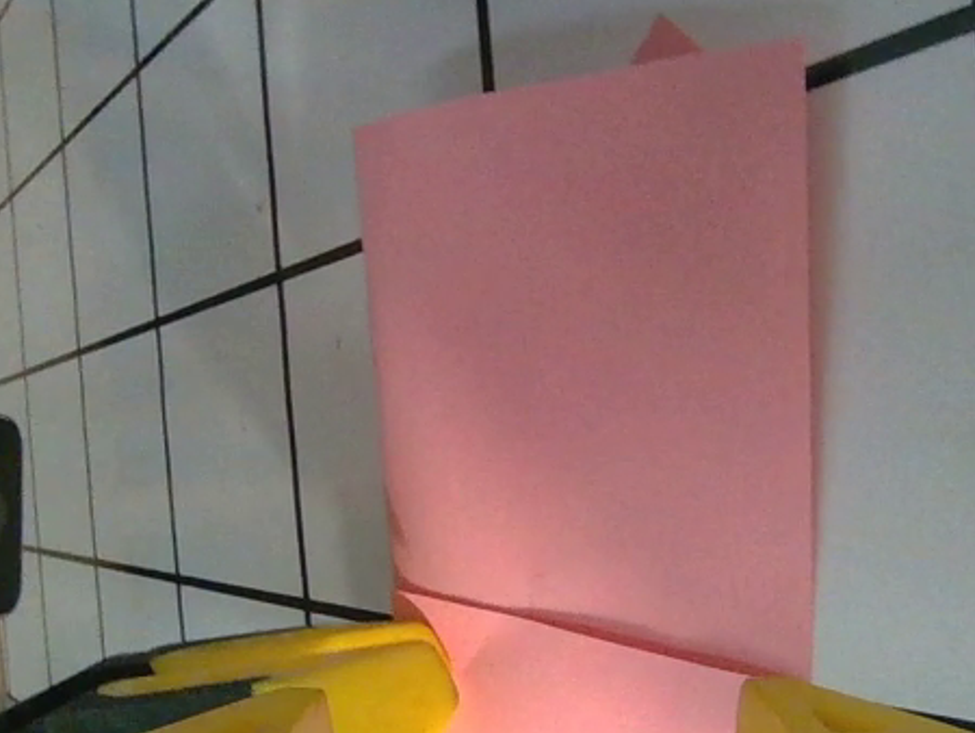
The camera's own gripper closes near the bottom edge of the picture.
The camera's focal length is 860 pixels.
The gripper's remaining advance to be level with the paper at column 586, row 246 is 9.2cm.
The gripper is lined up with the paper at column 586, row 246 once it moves 1.2cm to the right and 2.8cm up.
